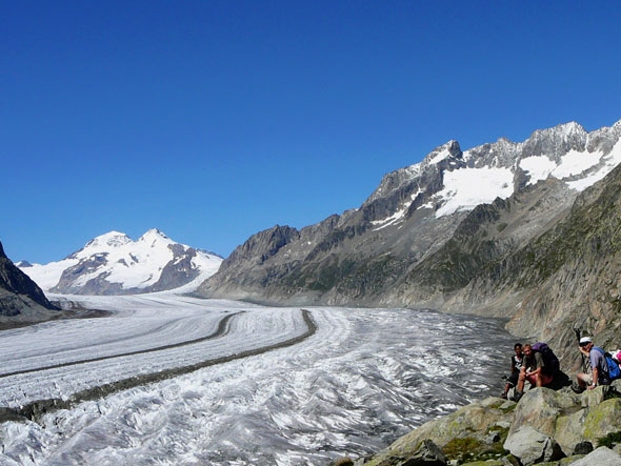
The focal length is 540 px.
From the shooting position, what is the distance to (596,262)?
69.0 metres

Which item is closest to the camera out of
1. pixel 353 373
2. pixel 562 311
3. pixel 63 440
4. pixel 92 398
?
pixel 63 440

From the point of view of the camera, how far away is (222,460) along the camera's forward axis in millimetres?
30261

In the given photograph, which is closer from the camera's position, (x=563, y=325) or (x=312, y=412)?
(x=312, y=412)

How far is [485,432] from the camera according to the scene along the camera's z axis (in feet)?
65.5

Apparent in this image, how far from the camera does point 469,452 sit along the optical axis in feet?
56.7

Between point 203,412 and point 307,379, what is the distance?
42.0 ft

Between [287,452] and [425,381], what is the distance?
2231 cm

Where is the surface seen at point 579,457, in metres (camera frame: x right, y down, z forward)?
(6.58, 5.49, 12.66)

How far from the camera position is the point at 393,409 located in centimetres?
4021

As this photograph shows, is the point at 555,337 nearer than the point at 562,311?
Yes

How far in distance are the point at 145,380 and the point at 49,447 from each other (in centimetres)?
1545

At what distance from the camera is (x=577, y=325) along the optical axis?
56.2m

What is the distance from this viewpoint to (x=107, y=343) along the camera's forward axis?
2978 inches

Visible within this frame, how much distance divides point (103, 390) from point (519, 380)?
34.0m

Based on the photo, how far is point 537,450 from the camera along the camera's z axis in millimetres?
13536

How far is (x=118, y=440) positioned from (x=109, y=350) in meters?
36.8

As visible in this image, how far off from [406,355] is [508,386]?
43449 mm

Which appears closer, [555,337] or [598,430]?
[598,430]

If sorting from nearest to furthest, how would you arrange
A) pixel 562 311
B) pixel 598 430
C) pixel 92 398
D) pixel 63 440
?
pixel 598 430 < pixel 63 440 < pixel 92 398 < pixel 562 311

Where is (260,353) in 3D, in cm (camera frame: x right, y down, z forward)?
(-582, 1430, 6358)

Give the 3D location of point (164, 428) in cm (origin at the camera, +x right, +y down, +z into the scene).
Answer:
(-916, 1239, 3436)

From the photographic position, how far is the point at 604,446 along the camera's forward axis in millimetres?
11945
